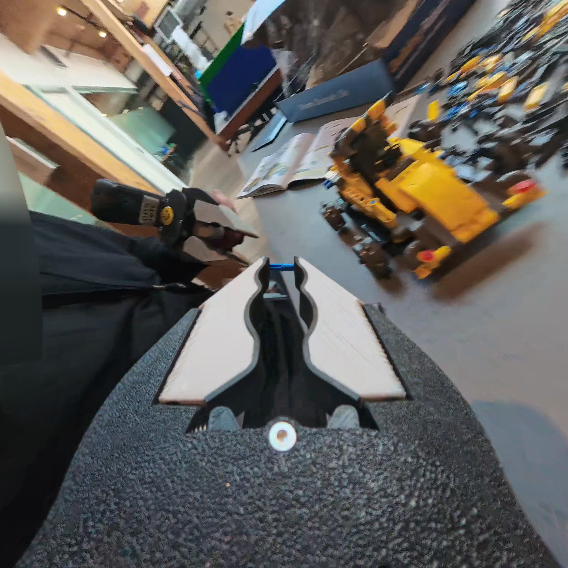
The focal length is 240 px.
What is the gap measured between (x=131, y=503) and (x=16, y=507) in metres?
0.238

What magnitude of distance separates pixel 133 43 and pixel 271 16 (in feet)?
16.237

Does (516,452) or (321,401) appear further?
(516,452)

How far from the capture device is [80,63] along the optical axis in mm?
4628

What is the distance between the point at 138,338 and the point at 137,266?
0.130 m

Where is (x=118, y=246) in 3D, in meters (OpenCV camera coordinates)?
(-0.267, -0.060, 0.385)

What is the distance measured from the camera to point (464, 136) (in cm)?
23.0

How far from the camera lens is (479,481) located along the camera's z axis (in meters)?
0.049

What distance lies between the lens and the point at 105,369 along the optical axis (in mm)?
234

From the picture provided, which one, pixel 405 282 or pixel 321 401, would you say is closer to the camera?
pixel 321 401

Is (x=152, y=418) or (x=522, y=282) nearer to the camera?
(x=152, y=418)

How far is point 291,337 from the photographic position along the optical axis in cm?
27.3

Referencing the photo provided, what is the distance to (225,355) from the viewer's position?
75 millimetres

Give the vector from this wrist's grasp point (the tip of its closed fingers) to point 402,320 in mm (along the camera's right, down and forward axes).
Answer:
(88, 41, 24)

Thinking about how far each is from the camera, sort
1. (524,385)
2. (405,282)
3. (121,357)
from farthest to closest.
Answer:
(121,357) > (405,282) > (524,385)

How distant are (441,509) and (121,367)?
0.285 metres

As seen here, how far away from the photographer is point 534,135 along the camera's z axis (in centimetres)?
18.0

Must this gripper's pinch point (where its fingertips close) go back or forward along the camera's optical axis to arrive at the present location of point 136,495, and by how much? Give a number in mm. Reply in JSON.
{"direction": "back", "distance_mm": 110}

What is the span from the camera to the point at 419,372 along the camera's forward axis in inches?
2.78

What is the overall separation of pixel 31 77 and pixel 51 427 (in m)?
5.316

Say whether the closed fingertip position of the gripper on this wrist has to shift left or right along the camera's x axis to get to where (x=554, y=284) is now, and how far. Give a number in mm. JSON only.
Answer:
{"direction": "right", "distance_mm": 152}

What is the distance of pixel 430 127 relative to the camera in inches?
8.43

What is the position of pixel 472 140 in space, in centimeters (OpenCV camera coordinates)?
(17.5, -13.3, 22.2)

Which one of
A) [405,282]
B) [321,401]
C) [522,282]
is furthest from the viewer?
[405,282]

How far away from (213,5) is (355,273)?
24.104 feet

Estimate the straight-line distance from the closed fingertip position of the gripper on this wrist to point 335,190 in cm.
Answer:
21.6

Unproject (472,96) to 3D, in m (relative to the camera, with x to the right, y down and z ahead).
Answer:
(0.191, -0.191, 0.242)
